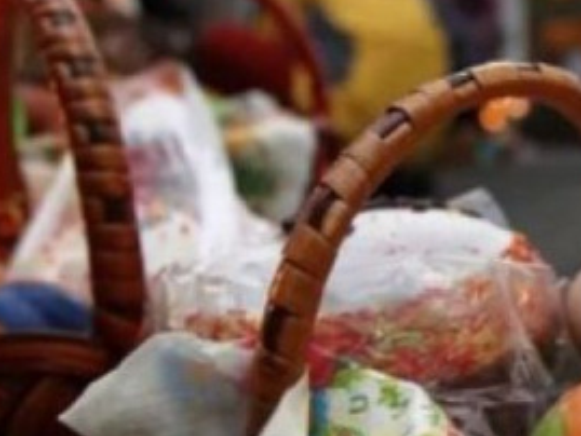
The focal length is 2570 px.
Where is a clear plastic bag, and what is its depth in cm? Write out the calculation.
Location: (407, 314)
Edge pixels: (160, 275), (558, 339)
Apparent size = sqrt((558 - 160)^2 + (339 - 275)^2) = 403 px
Physical size ≈ 12.9 cm
Distance from the camera = focal length * physical size / apparent size = 2570 * 12.9 / 403 = 82.3 cm
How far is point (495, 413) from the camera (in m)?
0.815
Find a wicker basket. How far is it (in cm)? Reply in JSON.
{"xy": [359, 188], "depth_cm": 73.5}
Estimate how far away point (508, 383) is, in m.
0.828
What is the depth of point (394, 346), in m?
0.802
